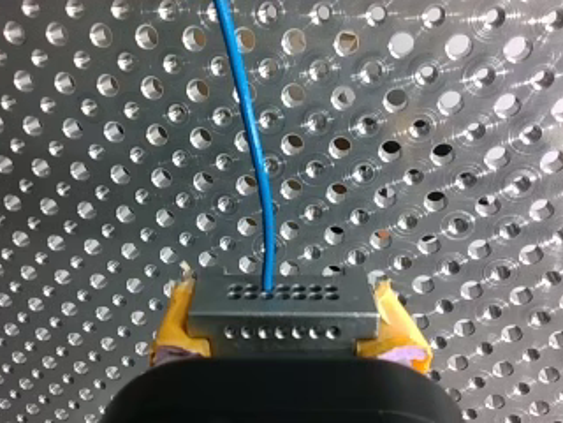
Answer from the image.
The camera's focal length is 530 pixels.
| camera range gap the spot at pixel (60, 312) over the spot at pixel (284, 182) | 57 mm |
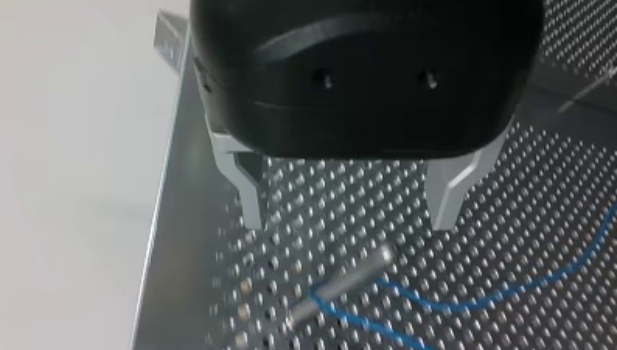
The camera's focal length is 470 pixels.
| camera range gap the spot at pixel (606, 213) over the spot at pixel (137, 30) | 111 mm |
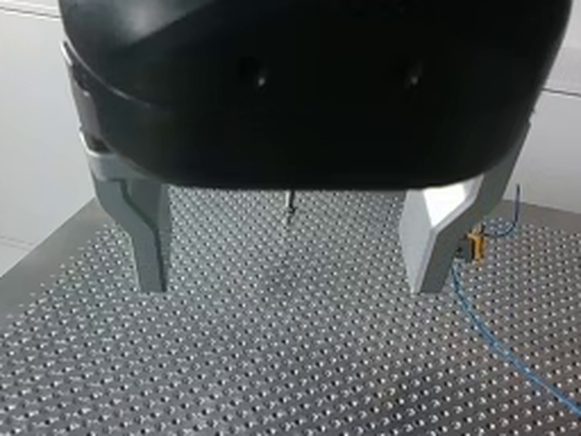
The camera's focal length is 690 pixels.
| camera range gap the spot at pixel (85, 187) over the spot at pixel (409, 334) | 1106 mm |
